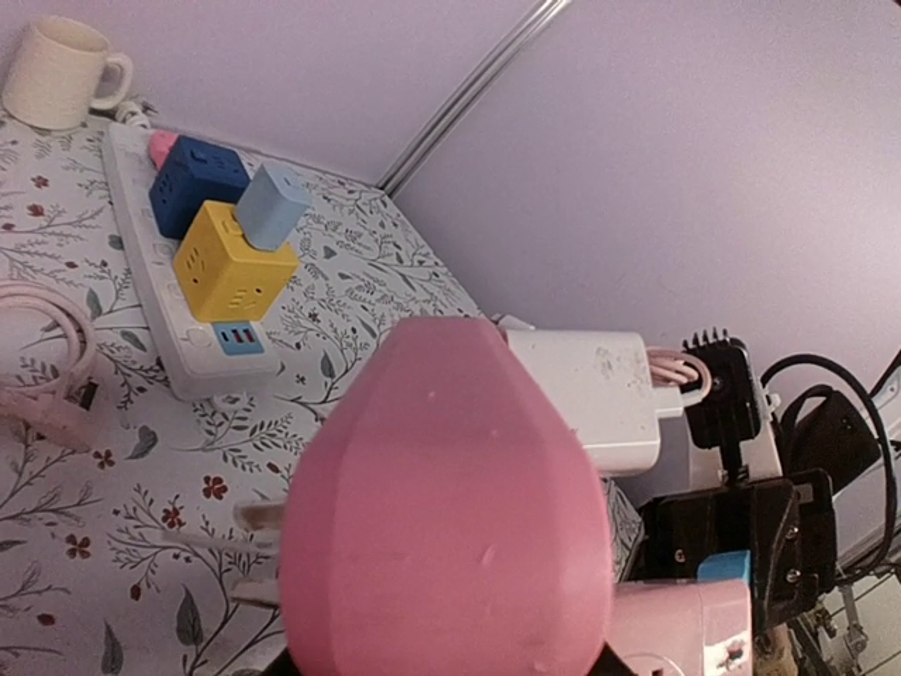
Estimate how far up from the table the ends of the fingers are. The drop is 0.179 metres.
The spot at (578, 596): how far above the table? Its height is 0.225 metres.
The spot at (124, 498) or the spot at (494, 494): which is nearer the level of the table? The spot at (124, 498) is lower.
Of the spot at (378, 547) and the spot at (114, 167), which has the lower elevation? The spot at (114, 167) is lower.
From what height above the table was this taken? It's 0.250 metres up.
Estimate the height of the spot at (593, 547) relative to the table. It's 0.228 metres up.
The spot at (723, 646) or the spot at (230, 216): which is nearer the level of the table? It's the spot at (230, 216).
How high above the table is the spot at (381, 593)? Its height is 0.213 metres.
